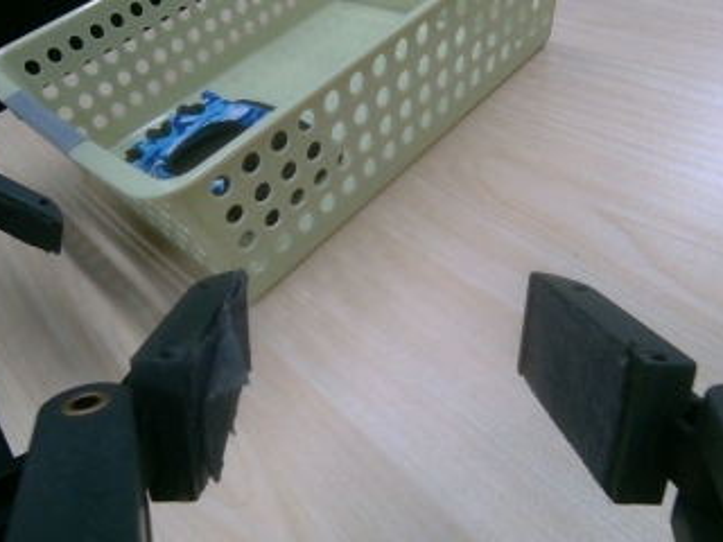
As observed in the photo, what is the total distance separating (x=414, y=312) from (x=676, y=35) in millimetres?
255

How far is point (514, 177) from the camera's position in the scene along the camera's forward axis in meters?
0.26

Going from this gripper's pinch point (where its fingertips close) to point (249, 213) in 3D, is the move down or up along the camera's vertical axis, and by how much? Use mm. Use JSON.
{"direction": "up", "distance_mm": 30}

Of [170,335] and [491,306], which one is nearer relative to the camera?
[170,335]

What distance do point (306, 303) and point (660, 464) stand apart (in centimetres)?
17.1

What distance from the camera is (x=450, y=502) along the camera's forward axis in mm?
167

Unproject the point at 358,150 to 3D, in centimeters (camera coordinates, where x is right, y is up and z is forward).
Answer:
(-0.2, 5.7, 23.1)

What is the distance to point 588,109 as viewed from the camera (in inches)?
11.03

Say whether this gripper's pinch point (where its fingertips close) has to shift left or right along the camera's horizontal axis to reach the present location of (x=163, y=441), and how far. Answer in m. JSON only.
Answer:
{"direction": "left", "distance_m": 0.032}

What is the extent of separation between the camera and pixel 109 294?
0.834 ft

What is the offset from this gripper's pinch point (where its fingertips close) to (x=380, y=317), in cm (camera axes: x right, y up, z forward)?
(0.4, -1.4, 10.5)

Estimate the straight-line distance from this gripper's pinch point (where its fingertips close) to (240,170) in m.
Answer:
0.10

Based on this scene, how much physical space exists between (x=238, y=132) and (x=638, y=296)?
222 mm

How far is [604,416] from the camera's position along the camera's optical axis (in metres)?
0.08

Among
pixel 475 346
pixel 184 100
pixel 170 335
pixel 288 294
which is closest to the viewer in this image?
pixel 170 335

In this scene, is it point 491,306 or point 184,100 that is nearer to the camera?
point 491,306

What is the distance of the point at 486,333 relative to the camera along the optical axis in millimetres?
205

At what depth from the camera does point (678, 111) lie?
0.27 m

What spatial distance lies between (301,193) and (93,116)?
193 millimetres

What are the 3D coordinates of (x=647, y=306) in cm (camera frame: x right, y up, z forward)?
(11.4, -1.4, 20.1)

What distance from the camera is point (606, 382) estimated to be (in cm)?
7.6

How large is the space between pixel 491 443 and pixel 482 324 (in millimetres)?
50

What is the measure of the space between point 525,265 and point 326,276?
9.1 cm

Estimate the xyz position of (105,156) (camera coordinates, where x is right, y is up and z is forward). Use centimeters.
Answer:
(-9.8, 4.4, 18.4)

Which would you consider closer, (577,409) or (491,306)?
(577,409)

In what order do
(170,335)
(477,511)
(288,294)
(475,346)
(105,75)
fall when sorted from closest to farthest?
1. (170,335)
2. (477,511)
3. (475,346)
4. (288,294)
5. (105,75)

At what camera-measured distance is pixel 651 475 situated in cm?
7.3
